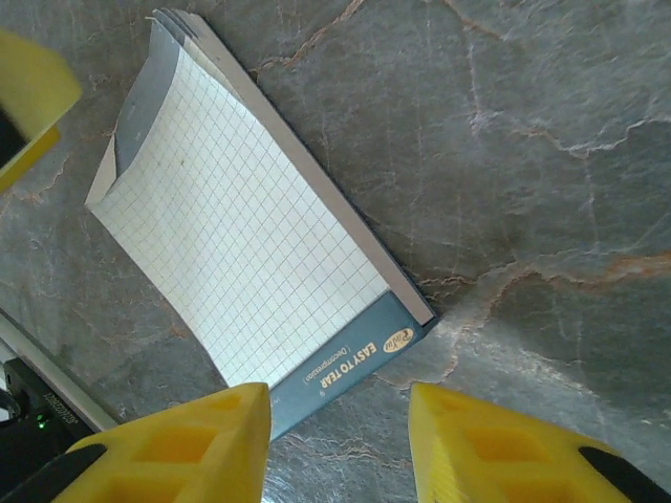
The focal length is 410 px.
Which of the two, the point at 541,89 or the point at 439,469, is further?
the point at 541,89

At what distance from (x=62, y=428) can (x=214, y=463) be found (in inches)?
12.63

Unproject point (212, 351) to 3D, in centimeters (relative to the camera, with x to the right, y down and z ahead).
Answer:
(-5.3, 4.3, 17.0)

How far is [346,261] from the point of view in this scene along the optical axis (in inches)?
5.04

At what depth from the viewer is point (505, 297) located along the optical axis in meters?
0.112

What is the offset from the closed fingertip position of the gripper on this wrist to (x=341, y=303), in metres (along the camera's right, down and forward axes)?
(0.000, -0.018, 0.038)

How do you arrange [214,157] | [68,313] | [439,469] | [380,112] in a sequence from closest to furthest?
[439,469]
[380,112]
[214,157]
[68,313]

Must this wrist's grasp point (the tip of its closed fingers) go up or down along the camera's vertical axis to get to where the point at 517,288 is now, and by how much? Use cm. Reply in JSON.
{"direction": "up", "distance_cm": 2.4}

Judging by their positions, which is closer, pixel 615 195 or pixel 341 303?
pixel 615 195

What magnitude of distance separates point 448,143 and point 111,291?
217mm

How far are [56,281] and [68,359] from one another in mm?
60

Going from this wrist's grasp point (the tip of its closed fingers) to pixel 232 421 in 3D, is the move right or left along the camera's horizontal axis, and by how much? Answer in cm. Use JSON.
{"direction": "left", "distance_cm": 1.9}

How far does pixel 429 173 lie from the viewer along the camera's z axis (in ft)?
0.387

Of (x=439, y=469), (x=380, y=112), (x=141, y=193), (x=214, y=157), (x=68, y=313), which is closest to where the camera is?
(x=439, y=469)

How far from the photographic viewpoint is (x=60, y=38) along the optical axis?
0.745ft

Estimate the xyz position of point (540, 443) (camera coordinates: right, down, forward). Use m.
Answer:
(0.033, 0.032, 0.066)

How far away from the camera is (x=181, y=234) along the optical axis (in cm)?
16.6

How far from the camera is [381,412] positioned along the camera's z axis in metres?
0.143

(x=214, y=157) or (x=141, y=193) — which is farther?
(x=141, y=193)

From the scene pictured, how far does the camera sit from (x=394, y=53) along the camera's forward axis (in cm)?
11.8

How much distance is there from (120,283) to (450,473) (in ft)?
0.735

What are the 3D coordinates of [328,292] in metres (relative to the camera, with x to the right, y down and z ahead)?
(-0.004, 0.015, 0.133)

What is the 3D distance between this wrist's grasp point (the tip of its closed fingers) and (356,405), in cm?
5.9

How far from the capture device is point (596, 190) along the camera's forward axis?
0.095 meters

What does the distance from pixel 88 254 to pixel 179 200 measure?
0.421ft

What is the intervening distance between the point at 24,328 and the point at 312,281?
34.1 cm

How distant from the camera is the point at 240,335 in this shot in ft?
0.519
